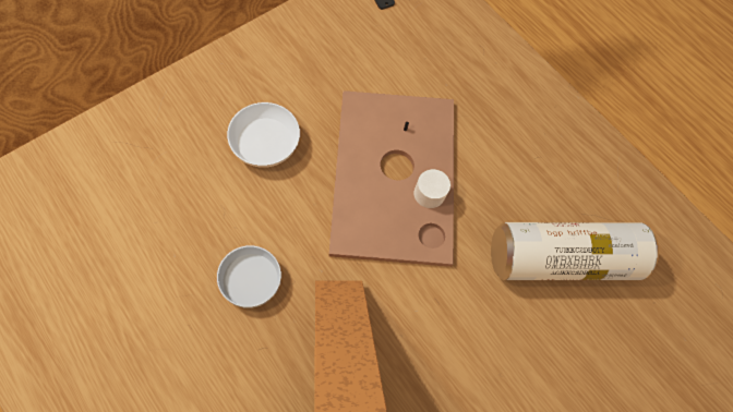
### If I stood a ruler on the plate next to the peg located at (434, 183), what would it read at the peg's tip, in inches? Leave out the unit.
0.9

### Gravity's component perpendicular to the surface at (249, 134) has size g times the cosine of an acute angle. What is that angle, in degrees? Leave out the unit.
0

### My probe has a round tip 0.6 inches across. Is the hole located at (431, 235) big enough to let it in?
Yep.

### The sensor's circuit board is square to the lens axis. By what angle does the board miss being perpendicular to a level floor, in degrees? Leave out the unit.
65

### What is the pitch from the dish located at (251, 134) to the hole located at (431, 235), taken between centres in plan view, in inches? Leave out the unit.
7.7

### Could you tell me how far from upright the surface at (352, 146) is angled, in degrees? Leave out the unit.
90

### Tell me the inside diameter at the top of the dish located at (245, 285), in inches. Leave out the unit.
2.2

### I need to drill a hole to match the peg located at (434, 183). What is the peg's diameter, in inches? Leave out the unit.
1.2

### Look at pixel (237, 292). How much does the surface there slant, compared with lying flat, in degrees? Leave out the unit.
0

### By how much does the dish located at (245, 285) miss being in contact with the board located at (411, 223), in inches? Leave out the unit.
1.9

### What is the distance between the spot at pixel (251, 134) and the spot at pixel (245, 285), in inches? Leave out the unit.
6.4

